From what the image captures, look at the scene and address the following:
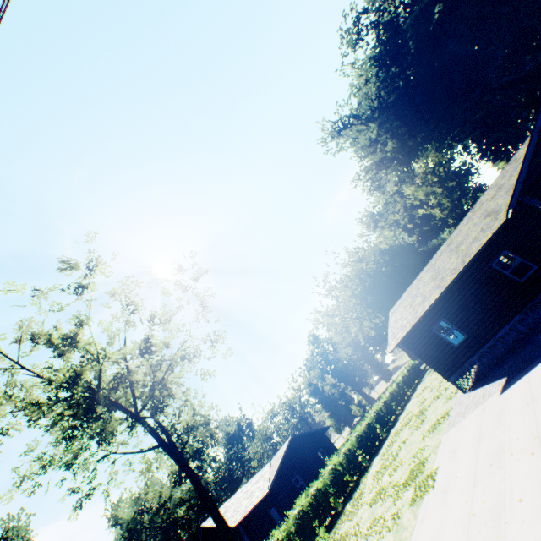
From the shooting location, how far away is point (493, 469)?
820cm

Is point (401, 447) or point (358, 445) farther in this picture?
point (358, 445)

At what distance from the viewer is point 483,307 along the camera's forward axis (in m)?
15.5

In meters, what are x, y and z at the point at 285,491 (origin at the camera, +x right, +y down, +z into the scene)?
(1.50, 22.37, 27.38)

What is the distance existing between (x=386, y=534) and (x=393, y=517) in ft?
2.65

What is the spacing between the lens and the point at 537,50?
34094 millimetres

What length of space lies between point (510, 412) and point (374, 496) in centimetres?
967

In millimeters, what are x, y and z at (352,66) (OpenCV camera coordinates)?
(10828, -27098, 35906)

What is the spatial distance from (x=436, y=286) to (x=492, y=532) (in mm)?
12778

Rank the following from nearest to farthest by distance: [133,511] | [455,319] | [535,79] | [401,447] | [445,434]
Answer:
[445,434] < [455,319] < [401,447] < [535,79] < [133,511]

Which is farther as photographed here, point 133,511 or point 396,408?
point 133,511

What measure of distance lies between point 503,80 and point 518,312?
32947 millimetres

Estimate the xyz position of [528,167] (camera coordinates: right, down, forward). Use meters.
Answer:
(9.82, -3.90, 10.28)

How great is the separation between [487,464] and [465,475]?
105cm

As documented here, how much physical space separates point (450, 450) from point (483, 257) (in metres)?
10.2

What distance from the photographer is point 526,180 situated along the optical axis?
34.0 ft

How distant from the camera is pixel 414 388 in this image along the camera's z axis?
37344 millimetres

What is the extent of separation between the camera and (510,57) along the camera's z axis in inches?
1431

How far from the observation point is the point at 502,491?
23.4 ft

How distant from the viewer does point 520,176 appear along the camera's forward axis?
10078 millimetres

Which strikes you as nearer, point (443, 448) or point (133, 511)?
point (443, 448)

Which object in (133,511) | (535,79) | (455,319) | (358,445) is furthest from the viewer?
(133,511)

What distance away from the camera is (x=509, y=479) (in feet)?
23.8
